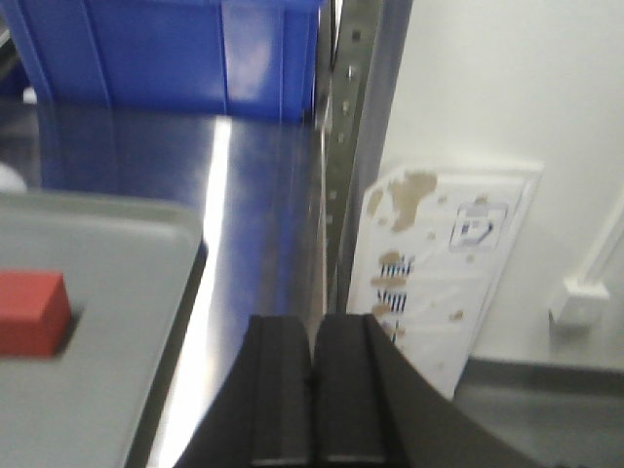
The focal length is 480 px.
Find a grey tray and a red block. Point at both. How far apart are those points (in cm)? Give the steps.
Grey tray: pixel (70, 407), depth ≈ 26.2 cm
Red block: pixel (35, 312), depth ≈ 26.5 cm
Offset in the image plane ≈ 5.5 cm
Depth offset = 26.5 - 26.2 = 0.3 cm
Distance = √(offset in the image plane² + depth offset²) = √(5.5² + 0.3²) = 5.5 cm
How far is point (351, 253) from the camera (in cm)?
94.1
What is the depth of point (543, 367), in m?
1.165
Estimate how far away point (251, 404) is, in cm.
8.1
